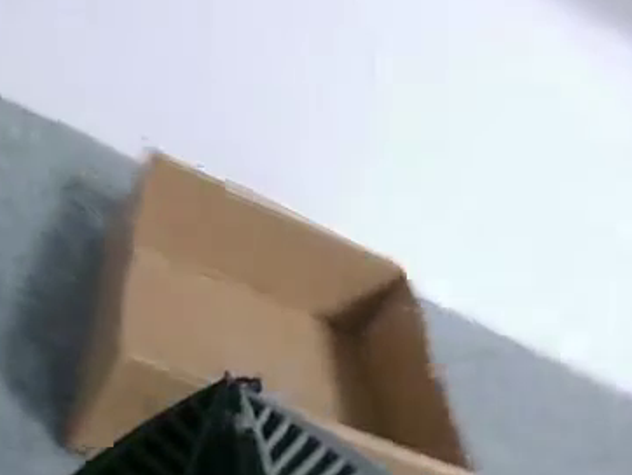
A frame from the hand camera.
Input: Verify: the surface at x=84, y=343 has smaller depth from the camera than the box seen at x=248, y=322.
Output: Yep.
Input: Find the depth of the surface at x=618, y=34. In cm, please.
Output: The surface at x=618, y=34 sits about 47.0 centimetres away.
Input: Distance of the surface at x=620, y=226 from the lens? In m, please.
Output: Close to 0.537 metres.
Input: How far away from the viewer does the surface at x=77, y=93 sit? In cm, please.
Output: 44.8 centimetres from the camera.
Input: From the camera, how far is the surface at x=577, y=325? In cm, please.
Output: Roughly 57.7 centimetres.
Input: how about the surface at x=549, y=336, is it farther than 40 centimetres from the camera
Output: Yep.
